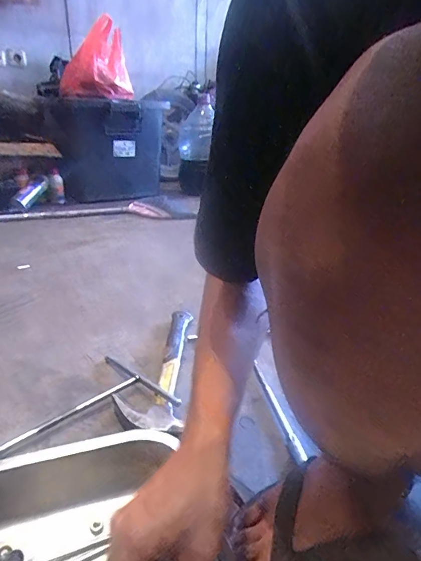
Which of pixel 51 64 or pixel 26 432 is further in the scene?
pixel 51 64

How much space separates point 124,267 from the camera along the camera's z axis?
1.111m

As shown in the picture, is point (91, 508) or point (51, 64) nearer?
point (91, 508)

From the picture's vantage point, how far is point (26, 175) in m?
1.884

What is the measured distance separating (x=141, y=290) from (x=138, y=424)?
1.576 ft

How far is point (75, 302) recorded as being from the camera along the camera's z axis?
0.849 metres

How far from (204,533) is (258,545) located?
0.117 meters

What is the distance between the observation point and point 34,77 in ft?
6.666

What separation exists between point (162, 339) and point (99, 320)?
5.80 inches

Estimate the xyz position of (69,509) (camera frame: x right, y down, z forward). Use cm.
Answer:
(-14.3, 23.3, 40.2)

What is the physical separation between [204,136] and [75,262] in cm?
125.9

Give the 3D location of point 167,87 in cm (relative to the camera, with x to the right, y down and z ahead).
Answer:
(-25.2, -112.4, 230.0)

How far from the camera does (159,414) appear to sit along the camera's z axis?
512 millimetres

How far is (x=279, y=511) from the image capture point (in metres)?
0.370

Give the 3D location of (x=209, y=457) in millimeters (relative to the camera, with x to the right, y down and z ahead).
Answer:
(-1, 132, 295)

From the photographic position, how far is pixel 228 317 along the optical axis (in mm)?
385

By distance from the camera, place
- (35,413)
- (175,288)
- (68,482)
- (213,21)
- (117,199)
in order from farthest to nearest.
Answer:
(213,21) > (117,199) > (175,288) > (35,413) > (68,482)

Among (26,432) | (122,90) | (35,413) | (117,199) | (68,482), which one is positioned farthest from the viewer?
(117,199)

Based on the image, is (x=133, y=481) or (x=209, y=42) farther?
(x=209, y=42)

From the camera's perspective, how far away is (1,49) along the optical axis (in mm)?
1896

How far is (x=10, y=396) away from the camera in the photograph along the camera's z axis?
59.1cm

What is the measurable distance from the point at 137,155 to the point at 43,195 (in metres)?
0.480
